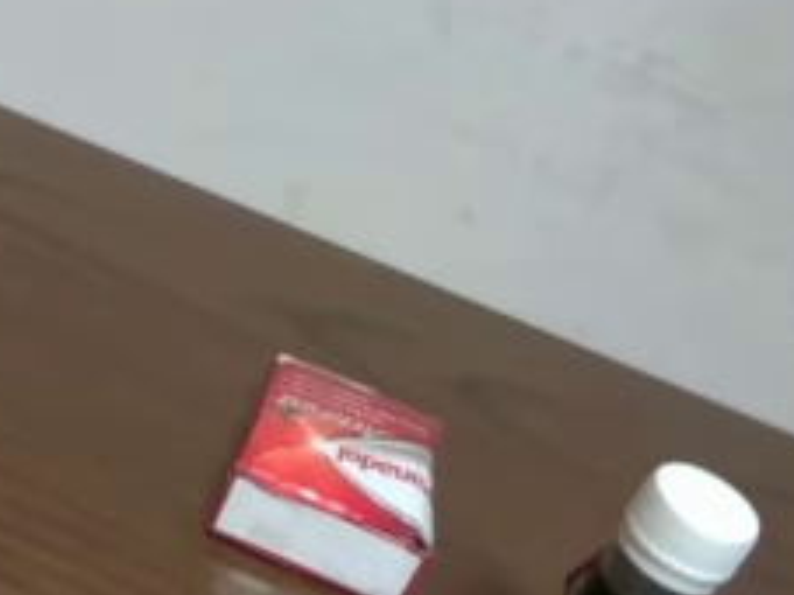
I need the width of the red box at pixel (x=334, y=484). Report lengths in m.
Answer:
approximately 0.065 m
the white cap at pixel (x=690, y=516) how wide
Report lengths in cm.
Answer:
approximately 2.9 cm
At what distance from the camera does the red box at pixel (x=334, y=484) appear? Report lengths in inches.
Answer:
approximately 14.7 in
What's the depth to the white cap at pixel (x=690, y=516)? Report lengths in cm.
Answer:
approximately 27.7 cm
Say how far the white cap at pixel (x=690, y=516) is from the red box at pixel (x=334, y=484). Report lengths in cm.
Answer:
approximately 12.4 cm
